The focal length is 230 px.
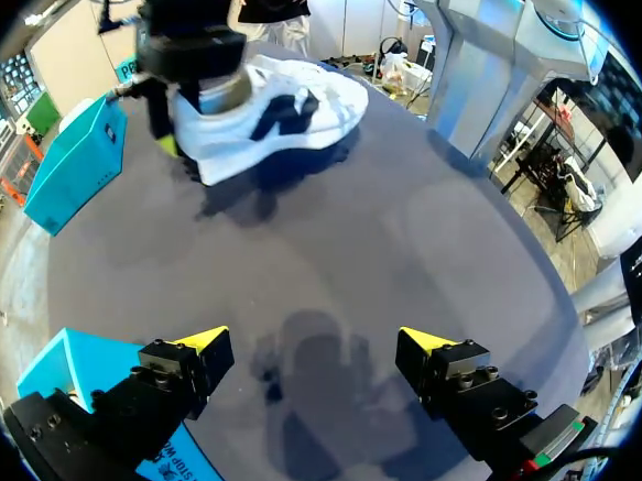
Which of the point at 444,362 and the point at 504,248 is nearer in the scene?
the point at 444,362

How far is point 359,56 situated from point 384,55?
0.41 meters

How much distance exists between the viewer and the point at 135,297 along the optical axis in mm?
256

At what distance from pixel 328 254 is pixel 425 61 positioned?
2658mm

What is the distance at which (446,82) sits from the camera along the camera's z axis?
55.3 cm

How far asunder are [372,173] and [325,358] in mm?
278

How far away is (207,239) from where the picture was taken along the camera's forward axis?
0.30 meters

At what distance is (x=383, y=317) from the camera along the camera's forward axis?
25.8cm

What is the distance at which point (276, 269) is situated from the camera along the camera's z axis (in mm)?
284

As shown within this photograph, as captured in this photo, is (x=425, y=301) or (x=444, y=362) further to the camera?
(x=425, y=301)

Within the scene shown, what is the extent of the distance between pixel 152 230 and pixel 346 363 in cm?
34.8

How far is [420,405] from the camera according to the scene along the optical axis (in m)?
0.21

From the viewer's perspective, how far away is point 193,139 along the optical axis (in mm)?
204

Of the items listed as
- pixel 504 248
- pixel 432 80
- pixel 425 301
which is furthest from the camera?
pixel 432 80

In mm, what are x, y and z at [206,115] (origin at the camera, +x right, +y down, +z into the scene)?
(-119, -133, 197)

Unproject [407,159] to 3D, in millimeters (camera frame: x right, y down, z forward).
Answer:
(154, -144, 374)

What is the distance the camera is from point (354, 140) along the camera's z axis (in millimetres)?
392

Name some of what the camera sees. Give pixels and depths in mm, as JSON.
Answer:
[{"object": "shoe", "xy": [285, 110], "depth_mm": 240}]
